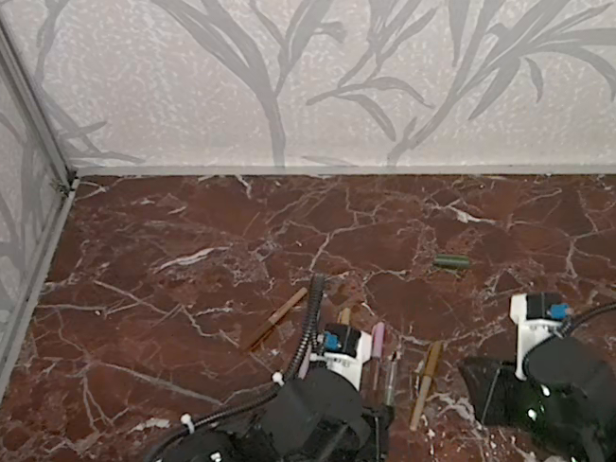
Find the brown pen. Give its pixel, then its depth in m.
(297, 296), 1.071 m
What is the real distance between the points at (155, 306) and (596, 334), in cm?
66.4
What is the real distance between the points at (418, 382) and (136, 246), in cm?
51.0
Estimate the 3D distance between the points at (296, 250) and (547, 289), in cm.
40.3
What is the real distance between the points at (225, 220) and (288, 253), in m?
0.13
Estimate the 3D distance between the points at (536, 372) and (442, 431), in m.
0.35
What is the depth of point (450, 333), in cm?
102.9
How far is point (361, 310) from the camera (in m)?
1.06
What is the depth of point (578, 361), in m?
0.61
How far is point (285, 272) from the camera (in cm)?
110.4
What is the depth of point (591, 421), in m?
0.61
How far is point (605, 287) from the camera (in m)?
1.09
